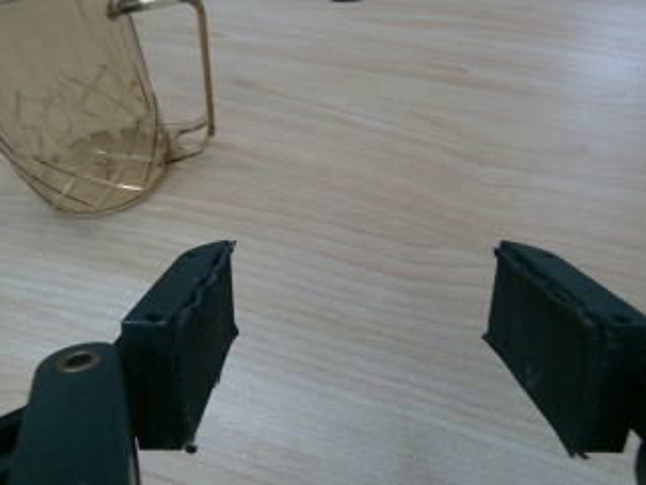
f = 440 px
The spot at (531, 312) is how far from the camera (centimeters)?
About 8.6 centimeters.
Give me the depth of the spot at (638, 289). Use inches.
The depth is 7.3 inches.
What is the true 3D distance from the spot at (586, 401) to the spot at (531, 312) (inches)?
They're about 0.8 inches apart.
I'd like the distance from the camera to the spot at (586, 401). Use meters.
It's about 0.070 meters away.
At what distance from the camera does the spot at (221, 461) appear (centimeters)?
Approximately 14.7 centimeters.
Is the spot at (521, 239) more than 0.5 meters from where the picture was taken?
No.
